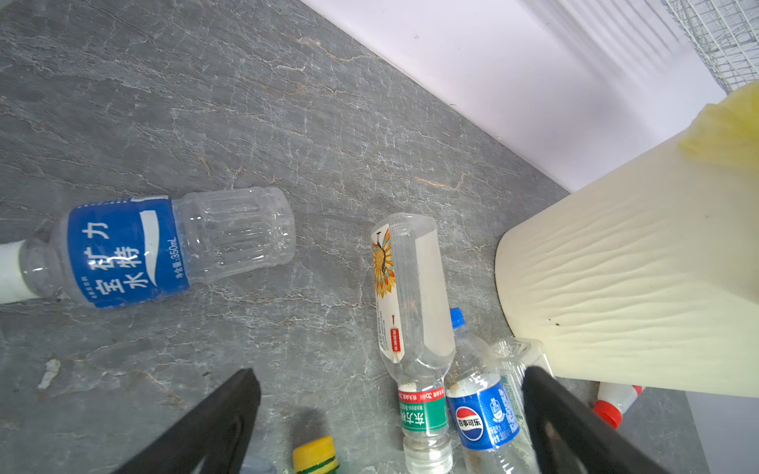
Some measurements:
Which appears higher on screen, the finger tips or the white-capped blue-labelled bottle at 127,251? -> the white-capped blue-labelled bottle at 127,251
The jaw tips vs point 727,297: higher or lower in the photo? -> lower
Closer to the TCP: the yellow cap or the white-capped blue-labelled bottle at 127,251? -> the yellow cap
